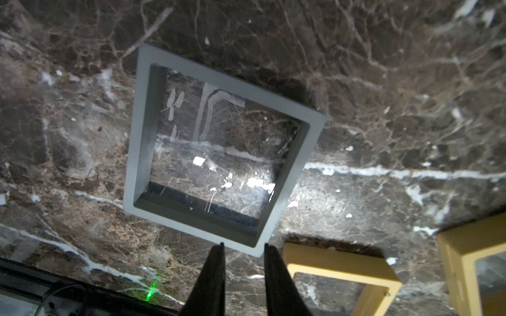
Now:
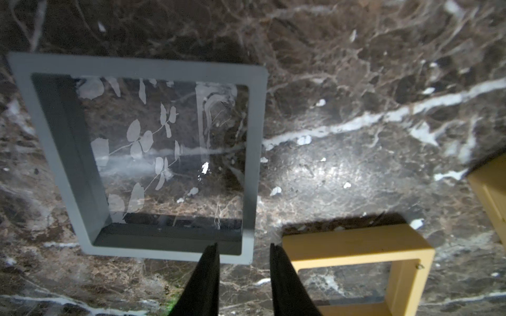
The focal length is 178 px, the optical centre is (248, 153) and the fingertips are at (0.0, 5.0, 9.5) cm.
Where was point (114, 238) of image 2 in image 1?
[150, 205]
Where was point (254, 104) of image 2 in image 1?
[309, 137]
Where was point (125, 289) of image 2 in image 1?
[131, 252]
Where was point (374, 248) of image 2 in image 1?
[357, 270]
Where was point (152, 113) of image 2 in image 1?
[219, 115]
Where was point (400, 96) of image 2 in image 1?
[406, 161]
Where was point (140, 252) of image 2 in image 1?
[172, 223]
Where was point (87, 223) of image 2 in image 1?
[136, 186]
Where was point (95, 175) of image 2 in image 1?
[152, 148]
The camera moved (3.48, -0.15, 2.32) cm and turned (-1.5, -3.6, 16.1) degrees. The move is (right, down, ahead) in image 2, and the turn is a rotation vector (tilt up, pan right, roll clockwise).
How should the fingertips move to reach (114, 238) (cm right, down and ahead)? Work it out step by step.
In image 1: (150, 205)
Lens distortion: small
Corrected for the turn = (150, 205) rotated by (1.5, 3.6, -16.1) degrees = (181, 221)
Disparity in x = 181 - 114 = 67 px
Pixels from centre = 181 - 248 = -67 px
Depth = (focal length · move right - pixels from centre · move ahead) / disparity = (178 · 3.48 - (-67) · 2.32) / 67 = (619.44 - (-155.44)) / 67 = 774.88 / 67 = 11.6 cm
Right of the camera ≈ -8.8 cm
Down from the camera ≈ 5.3 cm
Offset = (right, down, depth) - fingertips = (-8.8, 5.3, 11.6) - (0.0, 5.0, 9.5) = (-8.8, 0.3, 2.1) cm
Between the fingers? no
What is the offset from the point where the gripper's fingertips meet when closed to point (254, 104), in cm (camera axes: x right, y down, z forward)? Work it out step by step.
In image 1: (309, 137)
Lens distortion: small
Corrected for the turn = (309, 137) rotated by (1.5, 3.6, -16.1) degrees = (314, 114)
Disparity in x = 314 - 254 = 60 px
Pixels from centre = 314 - 248 = 66 px
Depth = (focal length · move right - pixels from centre · move ahead) / disparity = (178 · 3.48 - 66 · 2.32) / 60 = (619.44 - 153.12) / 60 = 466.32 / 60 = 7.8 cm
Right of the camera = (x - centre x) · depth / focal length = (254 - 248) · 7.8 / 178 = 0.3 cm
Down from the camera = (y - centre y) · depth / focal length = (104 - 153) · 7.8 / 178 = -2.1 cm
Offset = (right, down, depth) - fingertips = (0.3, -2.1, 7.8) - (0.0, 5.0, 9.5) = (0.3, -7.1, -1.7) cm
Between the fingers? no
